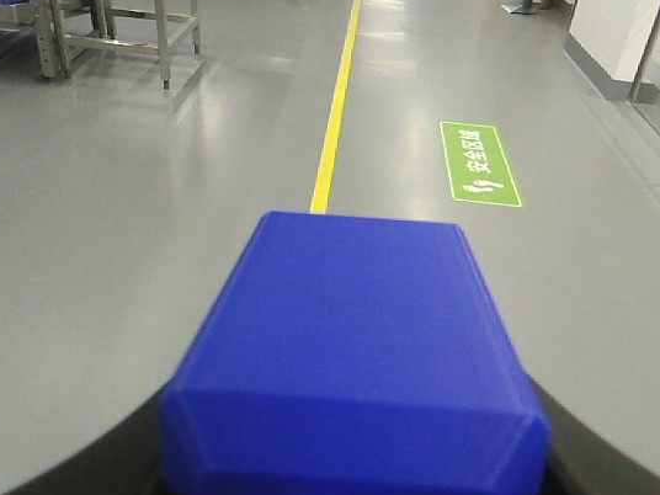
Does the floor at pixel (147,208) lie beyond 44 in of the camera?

Yes.

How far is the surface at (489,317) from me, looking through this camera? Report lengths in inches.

Depth: 4 in.

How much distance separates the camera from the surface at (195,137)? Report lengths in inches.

About 99 in.

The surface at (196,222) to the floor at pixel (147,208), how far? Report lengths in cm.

That's roughly 18 cm.

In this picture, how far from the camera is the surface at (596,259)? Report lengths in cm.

It's roughly 200 cm from the lens.

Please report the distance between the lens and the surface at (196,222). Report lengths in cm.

That's 199 cm.

